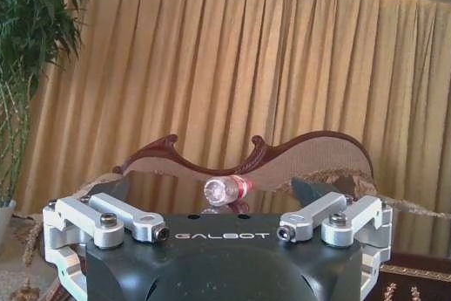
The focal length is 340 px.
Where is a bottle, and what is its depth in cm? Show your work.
Pixel: (222, 191)
Endpoints: (226, 177), (229, 203)
Size in pixels = √((229 - 226)² + (203 - 177)²) = 26 px
Physical size ≈ 5.7 cm
Distance = focal length × physical size / size in pixels = 340 × 5.7 / 26 = 74.5 cm
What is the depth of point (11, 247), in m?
2.23
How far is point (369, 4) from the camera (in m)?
2.94
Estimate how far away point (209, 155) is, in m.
2.78
